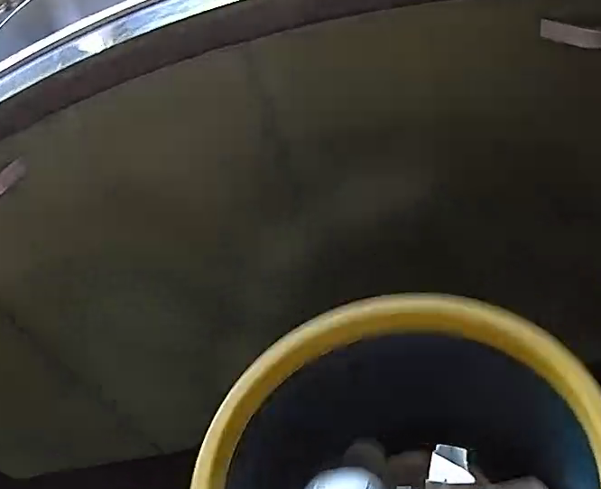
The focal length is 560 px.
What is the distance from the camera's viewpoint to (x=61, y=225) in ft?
1.804

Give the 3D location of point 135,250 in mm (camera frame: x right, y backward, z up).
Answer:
(-179, -587, 0)

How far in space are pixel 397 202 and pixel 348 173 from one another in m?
0.063

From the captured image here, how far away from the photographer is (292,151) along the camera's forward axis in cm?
50.8

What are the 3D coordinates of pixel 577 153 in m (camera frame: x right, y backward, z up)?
(0.269, -0.507, 0.102)

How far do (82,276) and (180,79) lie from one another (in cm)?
27.1

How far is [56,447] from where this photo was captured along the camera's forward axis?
91.6 centimetres

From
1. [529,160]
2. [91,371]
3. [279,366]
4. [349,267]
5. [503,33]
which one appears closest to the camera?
[279,366]

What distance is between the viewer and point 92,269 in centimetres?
60.0

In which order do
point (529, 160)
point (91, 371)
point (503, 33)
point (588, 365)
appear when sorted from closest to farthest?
point (503, 33) → point (529, 160) → point (91, 371) → point (588, 365)

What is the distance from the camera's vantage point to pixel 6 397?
30.63 inches

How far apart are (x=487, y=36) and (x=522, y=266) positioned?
0.318 meters

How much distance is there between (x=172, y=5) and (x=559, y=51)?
32.6 centimetres

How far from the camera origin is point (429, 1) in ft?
1.320

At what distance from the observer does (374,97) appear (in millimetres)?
469

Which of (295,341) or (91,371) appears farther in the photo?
(91,371)

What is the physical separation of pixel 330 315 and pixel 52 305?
45.1 cm

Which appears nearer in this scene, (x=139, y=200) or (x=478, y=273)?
(x=139, y=200)

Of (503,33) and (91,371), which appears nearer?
(503,33)

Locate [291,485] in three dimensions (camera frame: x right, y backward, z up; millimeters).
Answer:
(-10, -327, -149)

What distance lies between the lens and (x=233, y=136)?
49.3cm

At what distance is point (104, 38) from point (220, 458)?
34.8cm

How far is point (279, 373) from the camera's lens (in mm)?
318
